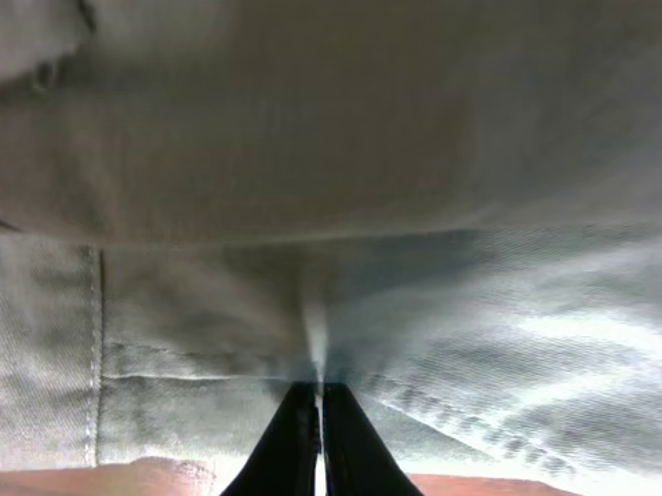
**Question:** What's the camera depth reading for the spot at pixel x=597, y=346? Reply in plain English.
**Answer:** The spot at pixel x=597, y=346 is at a depth of 3.4 inches.

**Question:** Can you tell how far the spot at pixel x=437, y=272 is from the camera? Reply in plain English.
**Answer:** The spot at pixel x=437, y=272 is at a depth of 3.0 inches.

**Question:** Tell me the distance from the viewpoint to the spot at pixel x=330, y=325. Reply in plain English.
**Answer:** Seen from the camera, the spot at pixel x=330, y=325 lies at a depth of 3.2 inches.

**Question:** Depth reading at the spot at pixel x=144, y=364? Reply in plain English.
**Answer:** The distance between the lens and the spot at pixel x=144, y=364 is 3.3 inches.

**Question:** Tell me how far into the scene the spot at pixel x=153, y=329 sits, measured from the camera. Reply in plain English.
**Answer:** The range from the camera to the spot at pixel x=153, y=329 is 3.2 inches.

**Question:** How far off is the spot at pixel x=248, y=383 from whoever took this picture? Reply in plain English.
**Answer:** From the viewpoint of this photo, the spot at pixel x=248, y=383 is 3.5 inches away.

